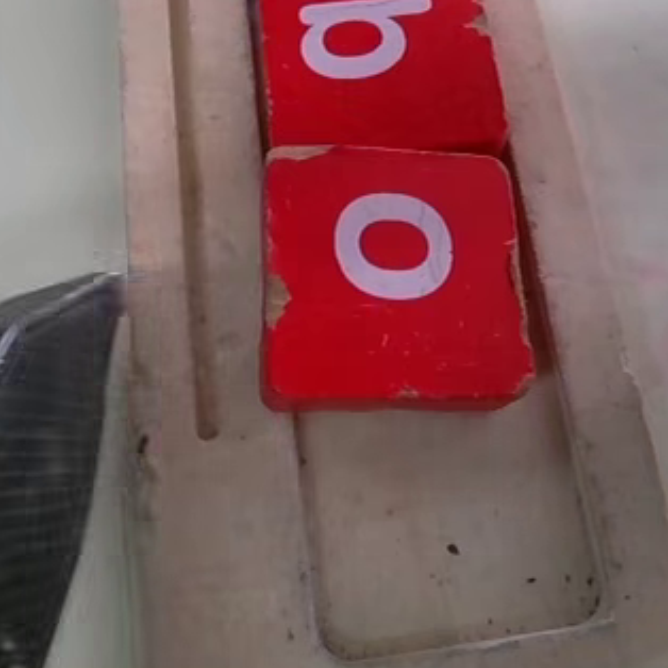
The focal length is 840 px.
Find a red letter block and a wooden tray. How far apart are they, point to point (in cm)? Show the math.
Red letter block: pixel (392, 243), depth ≈ 9.9 cm
Wooden tray: pixel (373, 562), depth ≈ 9.4 cm
Difference across the image ≈ 3.6 cm
Depth difference = 9.9 − 9.4 = 0.5 cm
Total distance = √(difference across the image² + depth difference²) = √(3.6² + 0.5²) = 3.6 cm
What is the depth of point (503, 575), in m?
0.094
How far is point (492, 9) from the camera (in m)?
0.123
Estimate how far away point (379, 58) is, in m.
0.113
